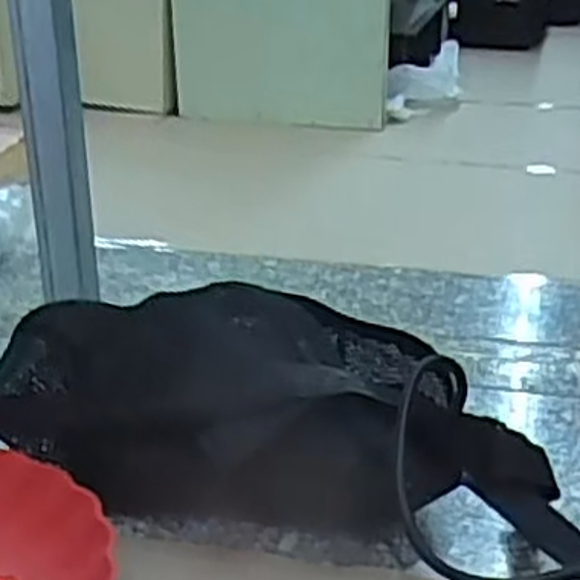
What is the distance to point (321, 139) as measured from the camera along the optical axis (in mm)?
1466

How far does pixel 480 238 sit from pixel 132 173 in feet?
1.602

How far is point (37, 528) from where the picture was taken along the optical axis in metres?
0.514

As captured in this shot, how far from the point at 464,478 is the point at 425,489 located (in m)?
0.020

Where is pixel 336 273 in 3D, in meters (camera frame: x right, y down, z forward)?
(0.042, -0.013, 0.937)

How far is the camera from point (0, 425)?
0.546 metres

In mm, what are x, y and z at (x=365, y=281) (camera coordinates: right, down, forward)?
(68, -6, 927)

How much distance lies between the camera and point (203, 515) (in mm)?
558

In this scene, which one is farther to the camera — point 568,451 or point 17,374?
point 568,451

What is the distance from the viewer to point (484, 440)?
1.601 feet

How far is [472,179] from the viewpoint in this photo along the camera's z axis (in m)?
1.340

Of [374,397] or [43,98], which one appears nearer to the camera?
[374,397]

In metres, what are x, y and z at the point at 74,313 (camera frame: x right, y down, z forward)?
(-0.118, 0.014, 0.572)

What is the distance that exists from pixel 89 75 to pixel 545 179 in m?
0.834

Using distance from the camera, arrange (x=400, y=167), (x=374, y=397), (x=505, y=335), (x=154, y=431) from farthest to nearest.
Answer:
(x=400, y=167)
(x=505, y=335)
(x=154, y=431)
(x=374, y=397)

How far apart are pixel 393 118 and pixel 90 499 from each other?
116.5 centimetres

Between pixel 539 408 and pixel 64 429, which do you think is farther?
pixel 539 408

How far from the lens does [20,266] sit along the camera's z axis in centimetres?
95.9

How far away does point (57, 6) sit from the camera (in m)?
0.695

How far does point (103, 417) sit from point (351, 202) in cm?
94.6

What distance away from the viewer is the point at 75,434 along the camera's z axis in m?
0.534

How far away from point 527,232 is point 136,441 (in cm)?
101.9

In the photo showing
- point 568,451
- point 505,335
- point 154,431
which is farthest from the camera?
point 505,335
